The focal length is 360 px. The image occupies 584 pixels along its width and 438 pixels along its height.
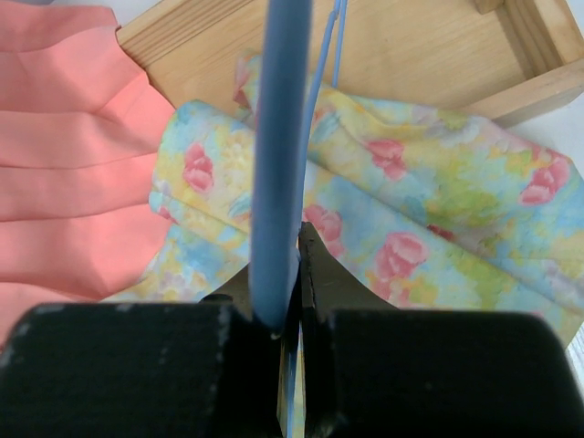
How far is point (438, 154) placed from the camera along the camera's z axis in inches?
9.60

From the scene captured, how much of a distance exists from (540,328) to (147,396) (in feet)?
0.137

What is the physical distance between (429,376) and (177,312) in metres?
0.027

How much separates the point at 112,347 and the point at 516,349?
0.042 meters

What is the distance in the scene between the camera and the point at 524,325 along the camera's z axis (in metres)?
0.038

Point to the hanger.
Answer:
[281,137]

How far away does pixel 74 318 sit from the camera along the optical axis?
3.9 cm

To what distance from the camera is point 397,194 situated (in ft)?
0.829

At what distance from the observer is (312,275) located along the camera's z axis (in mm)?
97

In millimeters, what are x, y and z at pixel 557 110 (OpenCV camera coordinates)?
(193, -83, 256)

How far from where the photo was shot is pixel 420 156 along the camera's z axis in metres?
0.247

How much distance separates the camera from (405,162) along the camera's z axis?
0.249m

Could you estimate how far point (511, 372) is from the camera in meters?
0.036

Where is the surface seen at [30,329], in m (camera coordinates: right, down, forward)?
(-0.028, 0.011, 0.038)
